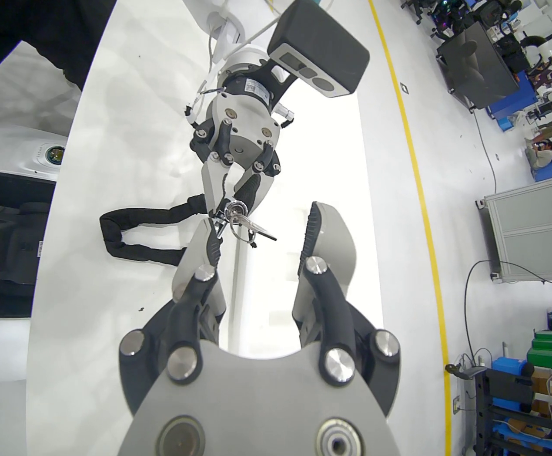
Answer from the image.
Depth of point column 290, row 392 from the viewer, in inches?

2.2 in.

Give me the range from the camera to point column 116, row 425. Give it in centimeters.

24.7 cm.

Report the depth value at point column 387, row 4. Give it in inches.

102.3 in.

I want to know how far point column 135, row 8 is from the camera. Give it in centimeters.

35.0 cm.

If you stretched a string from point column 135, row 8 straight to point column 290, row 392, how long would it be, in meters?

0.630 m.

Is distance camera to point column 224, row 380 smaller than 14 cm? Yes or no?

Yes.

